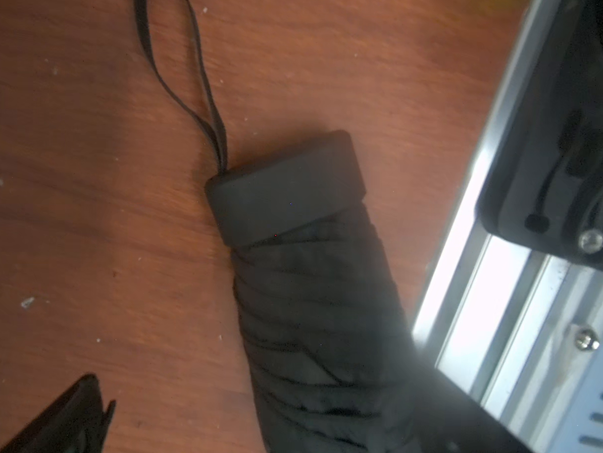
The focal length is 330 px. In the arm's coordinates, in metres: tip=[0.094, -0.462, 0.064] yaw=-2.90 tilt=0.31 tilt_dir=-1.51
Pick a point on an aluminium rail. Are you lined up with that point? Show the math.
Aluminium rail: pixel (458, 298)
Spot straight below the gripper: (260, 332)
Offset right in the image ≈ 0.090 m
Offset up in the image ≈ -0.003 m
Image right, in the arm's axes = (cos(yaw), sin(yaw)) = (cos(-2.90), sin(-2.90)) = (-0.971, -0.239)
Image up, in the arm's axes = (-sin(yaw), cos(yaw)) = (0.239, -0.971)
Move = offset right × image right + offset up × image up = 0.090 × (-0.971, -0.239) + (-0.003) × (0.239, -0.971) = (-0.088, -0.019) m
Goal = tip + move = (0.094, -0.462) + (-0.088, -0.019) = (0.006, -0.481) m
Length of the move = √((-0.088)² + (-0.019)²) = 0.090 m
Lined up (within 0.02 m)? 0.090 ≥ 0.02, so no
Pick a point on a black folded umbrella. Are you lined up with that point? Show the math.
Black folded umbrella: pixel (314, 298)
Spot straight below the gripper: (260, 332)
Offset right in the image ≈ 0.019 m
Offset up in the image ≈ 0.012 m
Image right, in the arm's axes = (cos(yaw), sin(yaw)) = (cos(-2.90), sin(-2.90)) = (-0.971, -0.239)
Image up, in the arm's axes = (-sin(yaw), cos(yaw)) = (0.239, -0.971)
Move = offset right × image right + offset up × image up = 0.019 × (-0.971, -0.239) + 0.012 × (0.239, -0.971) = (-0.016, -0.016) m
Goal = tip + move = (0.094, -0.462) + (-0.016, -0.016) = (0.078, -0.478) m
Length of the move = √((-0.016)² + (-0.016)²) = 0.023 m
Lined up (within 0.02 m)? 0.023 ≥ 0.02, so no
